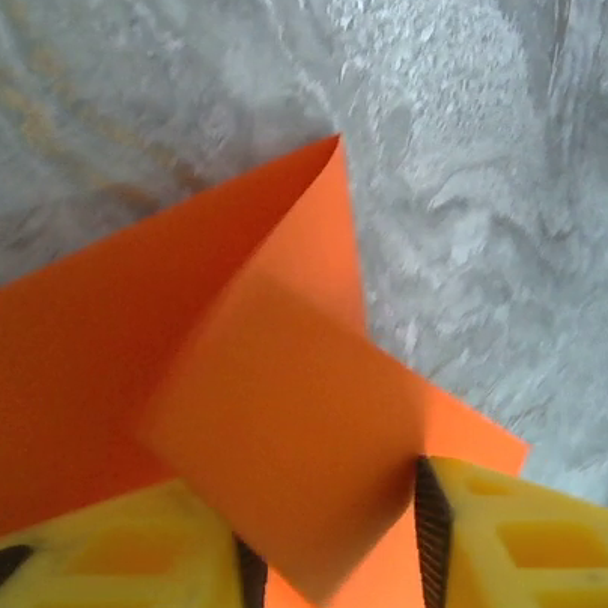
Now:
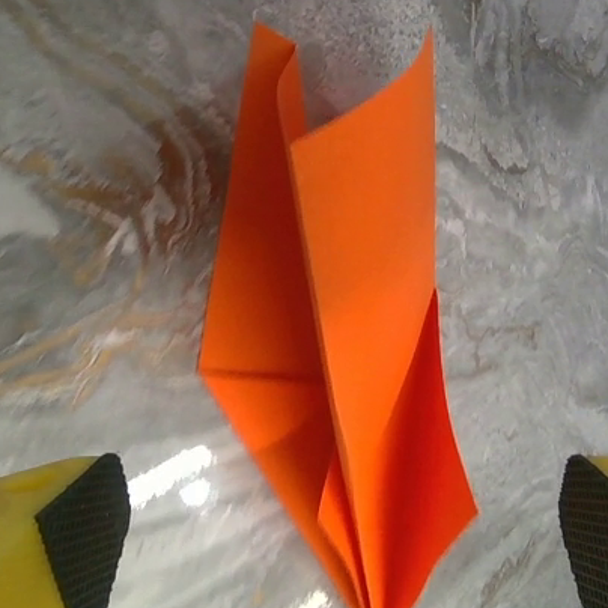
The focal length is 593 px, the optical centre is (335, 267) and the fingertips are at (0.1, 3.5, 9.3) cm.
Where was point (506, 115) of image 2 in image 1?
[563, 174]
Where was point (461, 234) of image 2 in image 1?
[506, 319]
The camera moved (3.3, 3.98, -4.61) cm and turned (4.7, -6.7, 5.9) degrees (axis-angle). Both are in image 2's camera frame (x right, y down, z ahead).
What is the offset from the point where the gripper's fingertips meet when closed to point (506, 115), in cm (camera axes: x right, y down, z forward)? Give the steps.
Match in image 1: (563, 174)
Lens distortion: small
Corrected for the turn = (563, 174) rotated by (-4.7, 6.7, -5.9) degrees = (634, 192)
Shift in x = 634 - 506 = 128 px
Pixels from centre = 634 - 335 = 299 px
Depth = (focal length * move right - pixels from centre * move ahead) / shift = (593 * 3.3 - 299 * (-4.61)) / 128 = (1956.9 - (-1378.39)) / 128 = 3335.29 / 128 = 26.1 cm
Right of the camera = (x - centre x) * depth / focal length = (506 - 335) * 26.1 / 593 = 7.5 cm
Down from the camera = (y - centre y) * depth / focal length = (115 - 267) * 26.1 / 593 = -6.7 cm
Offset = (right, down, depth) - fingertips = (7.5, -6.7, 26.1) - (0.1, 3.5, 9.3) = (7.4, -10.2, 16.8) cm
Is that point where the fingertips would close? no
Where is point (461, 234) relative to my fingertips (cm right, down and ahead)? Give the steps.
Match in image 1: (506, 319)
Lens distortion: small
Corrected for the turn = (506, 319) rotated by (-4.7, 6.7, -5.9) degrees = (593, 349)
Shift in x = 593 - 461 = 132 px
Pixels from centre = 593 - 335 = 258 px
Depth = (focal length * move right - pixels from centre * move ahead) / shift = (593 * 3.3 - 258 * (-4.61)) / 132 = (1956.9 - (-1189.38)) / 132 = 3146.28 / 132 = 23.8 cm
Right of the camera = (x - centre x) * depth / focal length = (461 - 335) * 23.8 / 593 = 5.1 cm
Down from the camera = (y - centre y) * depth / focal length = (234 - 267) * 23.8 / 593 = -1.3 cm
Offset = (right, down, depth) - fingertips = (5.1, -1.3, 23.8) - (0.1, 3.5, 9.3) = (5.0, -4.8, 14.5) cm
Is that point where the fingertips would close? no
